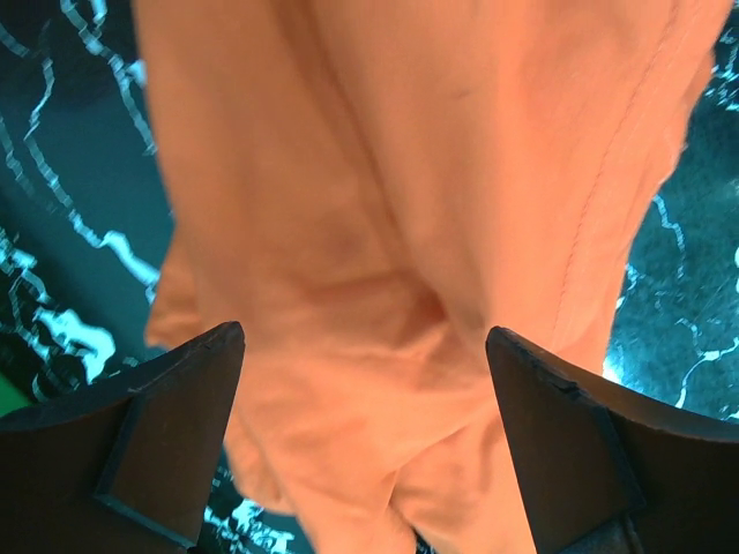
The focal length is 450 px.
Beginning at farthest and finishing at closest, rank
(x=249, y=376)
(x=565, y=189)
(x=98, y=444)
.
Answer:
(x=249, y=376) → (x=565, y=189) → (x=98, y=444)

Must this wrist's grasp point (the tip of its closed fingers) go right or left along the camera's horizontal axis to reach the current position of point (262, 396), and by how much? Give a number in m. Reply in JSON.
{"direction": "left", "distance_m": 0.041}

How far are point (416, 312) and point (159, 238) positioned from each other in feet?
0.383

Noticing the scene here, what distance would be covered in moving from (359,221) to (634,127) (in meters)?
0.094

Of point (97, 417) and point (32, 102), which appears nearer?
point (97, 417)

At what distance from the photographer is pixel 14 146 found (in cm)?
18.2

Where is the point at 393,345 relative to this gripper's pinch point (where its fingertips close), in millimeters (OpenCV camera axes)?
(11, 6, 29)

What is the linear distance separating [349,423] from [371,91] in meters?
0.134

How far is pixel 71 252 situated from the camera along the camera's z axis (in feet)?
0.662

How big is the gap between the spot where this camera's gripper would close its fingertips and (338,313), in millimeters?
26

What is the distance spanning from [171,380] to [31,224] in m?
0.153

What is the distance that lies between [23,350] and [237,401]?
0.136 m

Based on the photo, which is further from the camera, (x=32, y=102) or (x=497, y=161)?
(x=32, y=102)

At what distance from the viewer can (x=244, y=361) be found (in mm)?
172

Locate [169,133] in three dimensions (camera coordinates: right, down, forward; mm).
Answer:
(-70, -51, 155)

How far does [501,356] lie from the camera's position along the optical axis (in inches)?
5.41

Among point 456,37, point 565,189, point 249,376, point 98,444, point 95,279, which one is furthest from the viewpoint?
point 95,279

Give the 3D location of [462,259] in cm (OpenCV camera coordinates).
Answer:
(3.0, -0.7, 15.0)

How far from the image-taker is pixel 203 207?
0.524 feet

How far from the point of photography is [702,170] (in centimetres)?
17.4

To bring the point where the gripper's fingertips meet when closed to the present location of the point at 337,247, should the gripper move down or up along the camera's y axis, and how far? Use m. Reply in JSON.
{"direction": "up", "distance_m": 0.032}

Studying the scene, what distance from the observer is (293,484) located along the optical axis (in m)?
0.190

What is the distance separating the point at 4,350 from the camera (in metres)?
0.228

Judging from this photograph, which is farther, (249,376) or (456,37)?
(249,376)

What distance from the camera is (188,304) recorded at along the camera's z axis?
18.6cm

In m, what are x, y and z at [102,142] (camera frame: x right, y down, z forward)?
(-0.109, -0.056, 0.180)

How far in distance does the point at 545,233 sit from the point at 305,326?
92 millimetres
